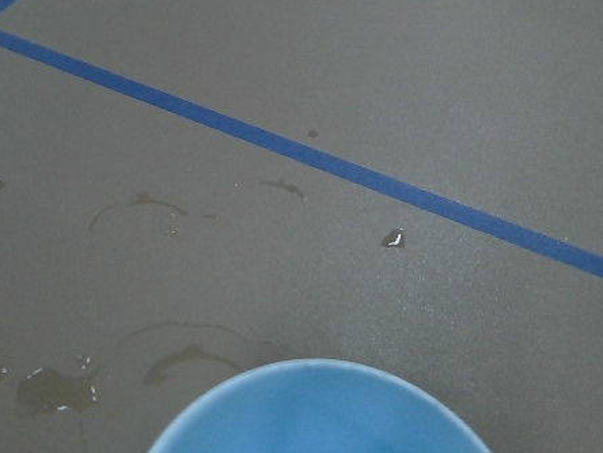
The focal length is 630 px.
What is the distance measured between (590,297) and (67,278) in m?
0.200

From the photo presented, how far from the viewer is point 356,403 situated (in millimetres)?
148

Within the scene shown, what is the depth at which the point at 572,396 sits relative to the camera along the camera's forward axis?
224 mm

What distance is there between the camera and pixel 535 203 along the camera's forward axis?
0.274m

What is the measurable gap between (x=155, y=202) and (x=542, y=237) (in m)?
0.160

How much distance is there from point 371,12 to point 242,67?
8.5 centimetres

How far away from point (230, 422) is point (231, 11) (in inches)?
9.95

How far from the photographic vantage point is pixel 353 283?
9.58 inches

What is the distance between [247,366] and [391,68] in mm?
176

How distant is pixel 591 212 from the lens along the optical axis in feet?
0.898

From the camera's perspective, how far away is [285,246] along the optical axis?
251 millimetres

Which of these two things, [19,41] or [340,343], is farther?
[19,41]

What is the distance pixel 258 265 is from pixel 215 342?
3.6 cm

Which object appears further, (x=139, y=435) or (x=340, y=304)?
(x=340, y=304)

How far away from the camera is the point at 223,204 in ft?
0.856

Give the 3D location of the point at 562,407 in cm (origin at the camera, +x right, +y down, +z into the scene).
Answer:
(8.9, 6.2, 22.1)

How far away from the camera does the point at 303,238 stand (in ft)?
0.833

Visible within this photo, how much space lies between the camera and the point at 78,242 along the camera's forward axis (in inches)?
9.58

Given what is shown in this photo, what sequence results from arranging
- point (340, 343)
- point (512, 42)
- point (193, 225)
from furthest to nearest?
point (512, 42), point (193, 225), point (340, 343)

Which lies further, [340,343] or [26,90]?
[26,90]

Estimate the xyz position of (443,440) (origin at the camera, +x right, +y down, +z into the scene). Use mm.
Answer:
(33, 50, 150)

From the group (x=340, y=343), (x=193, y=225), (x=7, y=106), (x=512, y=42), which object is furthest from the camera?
(x=512, y=42)

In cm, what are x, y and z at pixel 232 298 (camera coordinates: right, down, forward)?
(-2.6, 2.7, 23.5)
